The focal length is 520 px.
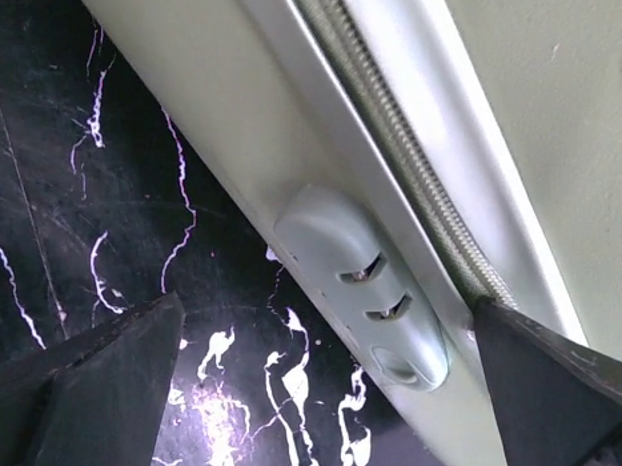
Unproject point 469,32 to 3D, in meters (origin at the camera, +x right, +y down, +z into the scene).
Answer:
(0.030, -0.038, 0.098)

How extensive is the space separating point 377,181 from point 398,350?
0.063 meters

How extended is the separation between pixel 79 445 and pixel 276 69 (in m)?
0.085

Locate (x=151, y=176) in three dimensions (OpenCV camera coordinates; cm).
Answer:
(-6.0, -2.1, 19.9)

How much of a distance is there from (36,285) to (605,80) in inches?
6.60

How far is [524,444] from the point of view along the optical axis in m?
0.110

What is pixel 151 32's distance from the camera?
0.434 ft

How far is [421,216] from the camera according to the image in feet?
0.423

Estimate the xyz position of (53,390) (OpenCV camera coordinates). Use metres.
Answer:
(-0.040, 0.025, 0.082)

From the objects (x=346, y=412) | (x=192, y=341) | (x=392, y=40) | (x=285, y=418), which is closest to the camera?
(x=392, y=40)

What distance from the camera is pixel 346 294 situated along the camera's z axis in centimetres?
15.2

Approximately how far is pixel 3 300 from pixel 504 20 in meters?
0.159

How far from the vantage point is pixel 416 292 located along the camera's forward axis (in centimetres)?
15.2

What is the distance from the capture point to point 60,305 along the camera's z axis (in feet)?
0.573

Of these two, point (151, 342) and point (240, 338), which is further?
point (240, 338)

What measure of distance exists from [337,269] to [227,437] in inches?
4.33

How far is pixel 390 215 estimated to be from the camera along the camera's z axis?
0.132 m

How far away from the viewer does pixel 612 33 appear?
86 millimetres

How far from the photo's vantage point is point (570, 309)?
132 millimetres

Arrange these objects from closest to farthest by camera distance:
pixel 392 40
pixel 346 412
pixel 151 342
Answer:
pixel 392 40 < pixel 151 342 < pixel 346 412

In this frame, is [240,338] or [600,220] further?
[240,338]

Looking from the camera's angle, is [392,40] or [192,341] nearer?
[392,40]
